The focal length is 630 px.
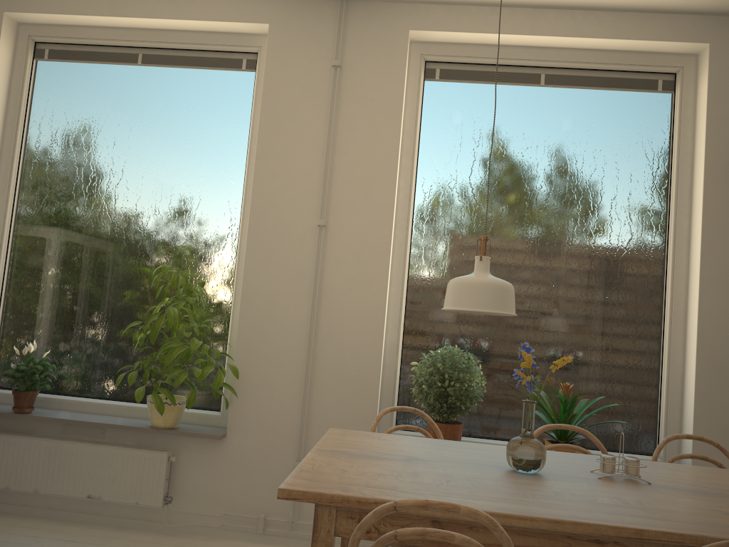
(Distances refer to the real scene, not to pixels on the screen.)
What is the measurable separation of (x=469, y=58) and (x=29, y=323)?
2.91 m

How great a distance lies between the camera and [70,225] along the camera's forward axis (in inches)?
144

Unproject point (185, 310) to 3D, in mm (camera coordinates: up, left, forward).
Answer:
(-212, 920, 3244)

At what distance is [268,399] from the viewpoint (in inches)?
129

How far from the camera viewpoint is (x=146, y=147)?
3.66 metres

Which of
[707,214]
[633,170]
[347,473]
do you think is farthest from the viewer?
[633,170]

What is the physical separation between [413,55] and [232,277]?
161cm

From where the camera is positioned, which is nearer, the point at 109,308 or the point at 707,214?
the point at 707,214

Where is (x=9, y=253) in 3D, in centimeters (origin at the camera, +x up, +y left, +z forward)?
(9, 206, 367)

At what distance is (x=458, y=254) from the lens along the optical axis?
3.45 metres

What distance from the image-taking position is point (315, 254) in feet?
10.9

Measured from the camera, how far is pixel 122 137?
3675 millimetres

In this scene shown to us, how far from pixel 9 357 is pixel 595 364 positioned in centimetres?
326

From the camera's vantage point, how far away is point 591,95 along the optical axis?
347 centimetres

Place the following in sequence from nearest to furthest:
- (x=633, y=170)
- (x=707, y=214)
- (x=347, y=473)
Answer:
(x=347, y=473) < (x=707, y=214) < (x=633, y=170)

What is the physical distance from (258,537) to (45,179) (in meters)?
2.36

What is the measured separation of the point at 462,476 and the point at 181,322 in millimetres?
2212

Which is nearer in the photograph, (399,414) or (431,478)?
(431,478)

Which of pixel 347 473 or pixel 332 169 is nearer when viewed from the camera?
pixel 347 473

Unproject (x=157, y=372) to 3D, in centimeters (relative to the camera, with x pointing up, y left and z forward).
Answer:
(-58, 116, 353)

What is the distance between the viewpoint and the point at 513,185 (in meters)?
3.46

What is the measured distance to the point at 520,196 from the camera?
136 inches

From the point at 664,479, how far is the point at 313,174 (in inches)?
86.2
